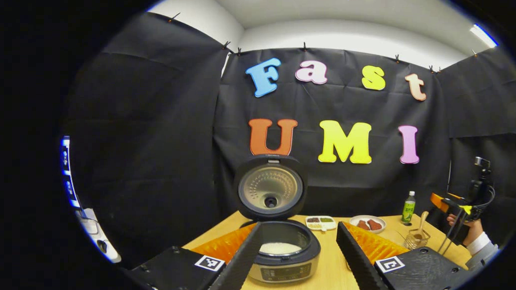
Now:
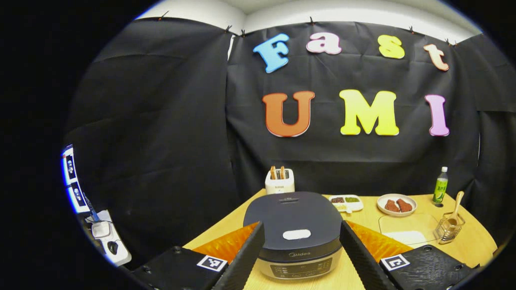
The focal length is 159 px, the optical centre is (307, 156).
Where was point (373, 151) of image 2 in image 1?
[347, 178]
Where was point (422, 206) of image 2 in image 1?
[391, 225]
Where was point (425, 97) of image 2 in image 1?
[399, 127]
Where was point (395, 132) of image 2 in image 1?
[368, 160]
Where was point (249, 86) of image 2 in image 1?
[237, 108]
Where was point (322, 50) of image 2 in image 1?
[310, 79]
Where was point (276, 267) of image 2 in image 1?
[265, 269]
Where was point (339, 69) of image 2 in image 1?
[322, 99]
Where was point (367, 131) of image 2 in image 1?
[343, 159]
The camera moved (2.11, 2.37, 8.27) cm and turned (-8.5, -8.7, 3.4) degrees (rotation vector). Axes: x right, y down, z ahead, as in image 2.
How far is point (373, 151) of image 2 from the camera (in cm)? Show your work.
In image 1: (347, 178)
Lens distortion: small
Corrected for the turn = (347, 178) rotated by (8.5, 8.7, -3.4) degrees = (374, 152)
Parallax in x = 374 − 373 = 1 px, too small to triangulate
Depth by eye ≈ 86.1 cm
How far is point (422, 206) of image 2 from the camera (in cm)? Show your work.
In image 1: (391, 225)
Lens distortion: too large to triangulate
Depth by eye ≈ 59.0 cm
